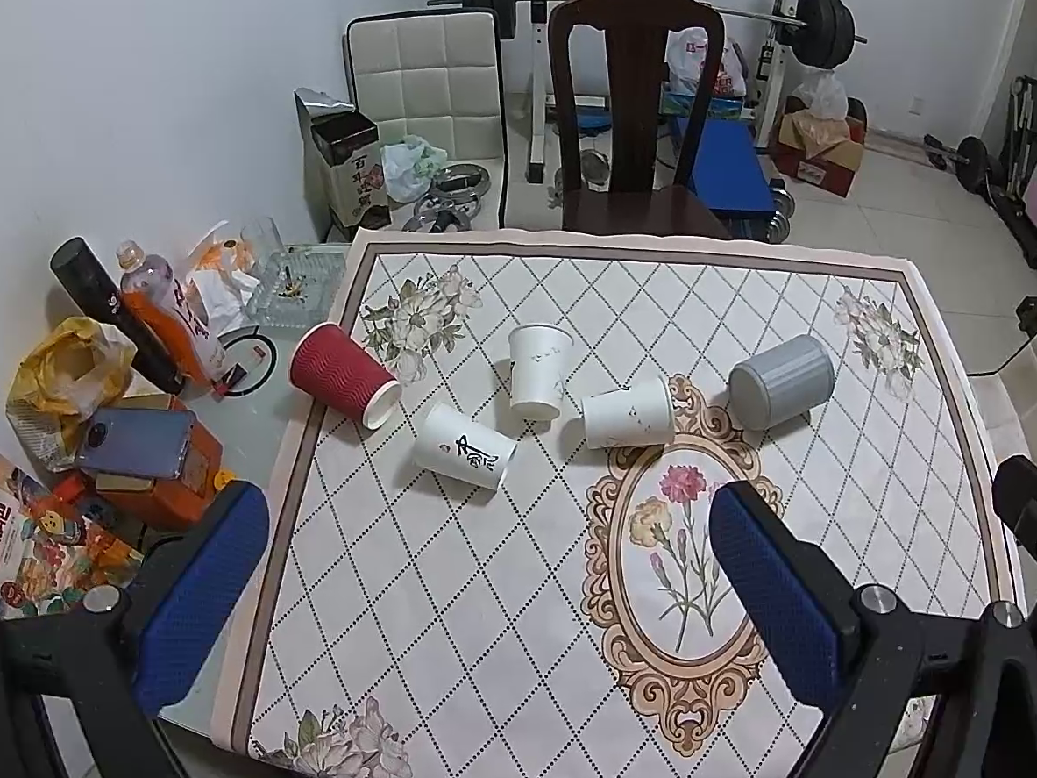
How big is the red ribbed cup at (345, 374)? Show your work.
Real size ≈ 12.5 cm
Edge pixels: (299, 343), (393, 407)
Size in pixels = √((393 - 299)² + (407 - 343)²) = 114 px
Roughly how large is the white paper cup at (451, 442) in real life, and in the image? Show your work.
Real size ≈ 9.0 cm
Edge pixels: (419, 430), (507, 465)
Size in pixels = √((507 - 419)² + (465 - 430)²) = 95 px
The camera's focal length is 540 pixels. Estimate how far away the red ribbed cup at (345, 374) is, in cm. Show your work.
Depth = focal length × real size / size in pixels = 540 × 12.5 / 114 = 59.2 cm
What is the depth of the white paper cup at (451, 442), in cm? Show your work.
Depth = focal length × real size / size in pixels = 540 × 9.0 / 95 = 51.2 cm
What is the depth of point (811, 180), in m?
1.940
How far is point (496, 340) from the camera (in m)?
0.654
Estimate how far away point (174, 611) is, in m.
0.074
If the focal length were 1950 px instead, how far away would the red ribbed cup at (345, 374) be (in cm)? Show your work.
Depth = focal length × real size / size in pixels = 1950 × 12.5 / 114 = 213.8 cm
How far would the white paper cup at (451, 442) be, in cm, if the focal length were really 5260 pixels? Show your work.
Depth = focal length × real size / size in pixels = 5260 × 9.0 / 95 = 498.3 cm
